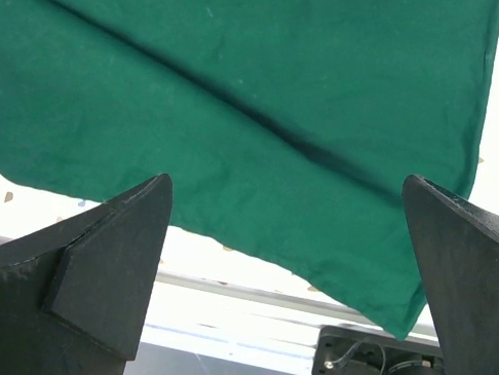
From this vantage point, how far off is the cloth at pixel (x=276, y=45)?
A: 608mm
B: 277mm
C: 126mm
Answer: B
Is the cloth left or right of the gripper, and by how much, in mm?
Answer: Left 8mm.
